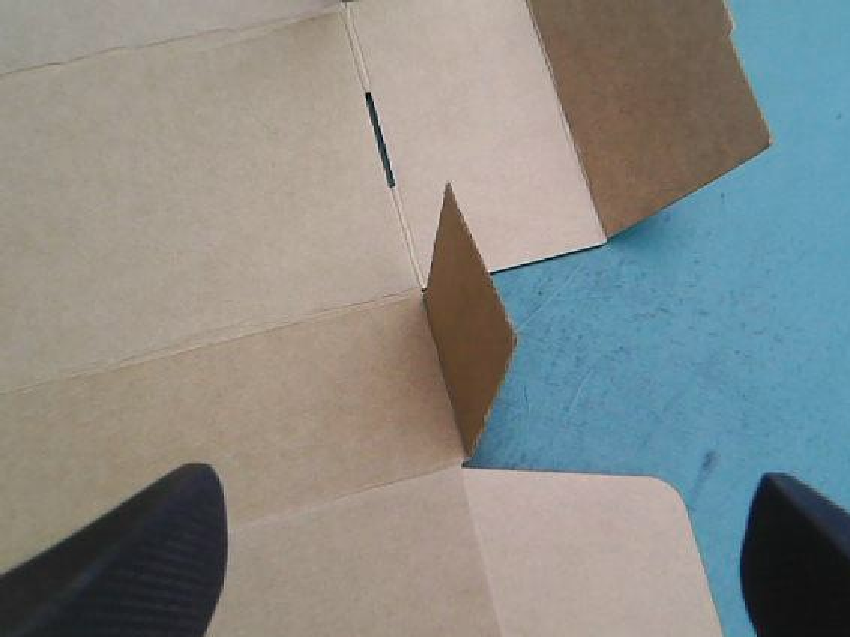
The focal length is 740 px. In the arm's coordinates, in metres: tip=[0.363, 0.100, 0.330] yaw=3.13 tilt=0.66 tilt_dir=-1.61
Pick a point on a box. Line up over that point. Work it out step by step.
Box: pixel (197, 226)
Spot straight below the gripper: (464, 542)
Error right in the image ≈ -0.145 m
Error up in the image ≈ 0.159 m
Image right, in the arm's axes = (cos(yaw), sin(yaw)) = (cos(3.13), sin(3.13)) = (-1.000, 0.012)
Image up, in the arm's axes = (-sin(yaw), cos(yaw)) = (-0.012, -1.000)
Move = error right × image right + error up × image up = -0.145 × (-1.000, 0.012) + 0.159 × (-0.012, -1.000) = (0.143, -0.161) m
Goal = tip + move = (0.363, 0.100) + (0.143, -0.161) = (0.506, -0.061) m
Length of the move = √(0.143² + (-0.161)²) = 0.215 m
Lined up already (within 0.02 m)? 0.215 ≥ 0.02, so no
